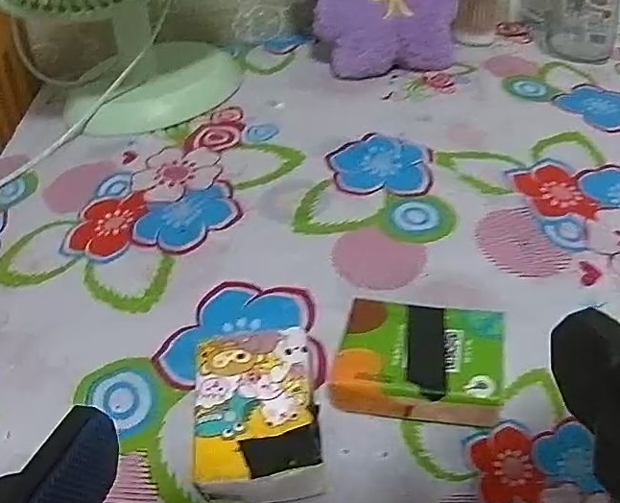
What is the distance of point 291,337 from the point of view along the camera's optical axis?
26.5 cm

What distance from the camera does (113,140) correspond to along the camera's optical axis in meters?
0.482

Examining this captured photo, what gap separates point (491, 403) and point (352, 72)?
1.233 feet

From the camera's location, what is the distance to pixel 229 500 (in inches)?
8.69

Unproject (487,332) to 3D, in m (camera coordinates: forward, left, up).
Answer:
(0.257, -0.080, -0.037)

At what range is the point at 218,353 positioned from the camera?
10.33 inches

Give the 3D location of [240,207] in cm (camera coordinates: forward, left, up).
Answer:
(39.0, 4.6, 2.9)

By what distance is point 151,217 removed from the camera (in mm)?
390

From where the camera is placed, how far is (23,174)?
17.80 inches

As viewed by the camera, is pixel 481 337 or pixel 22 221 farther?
pixel 22 221

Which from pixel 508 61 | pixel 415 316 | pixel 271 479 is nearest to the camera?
pixel 271 479

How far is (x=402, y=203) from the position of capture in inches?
14.93

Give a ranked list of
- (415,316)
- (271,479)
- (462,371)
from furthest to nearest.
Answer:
1. (415,316)
2. (462,371)
3. (271,479)

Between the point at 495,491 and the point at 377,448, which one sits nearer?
the point at 495,491

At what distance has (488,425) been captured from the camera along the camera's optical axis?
0.245m

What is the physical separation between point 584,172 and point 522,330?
0.170m

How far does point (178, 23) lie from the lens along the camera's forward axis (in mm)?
616

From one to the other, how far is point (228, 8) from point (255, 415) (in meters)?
0.510

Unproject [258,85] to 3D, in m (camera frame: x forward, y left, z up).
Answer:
(0.542, 0.050, 0.155)

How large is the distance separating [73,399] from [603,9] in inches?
22.52

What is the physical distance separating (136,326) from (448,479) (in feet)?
0.594

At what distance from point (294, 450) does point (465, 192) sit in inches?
8.91

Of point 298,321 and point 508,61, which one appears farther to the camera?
point 508,61
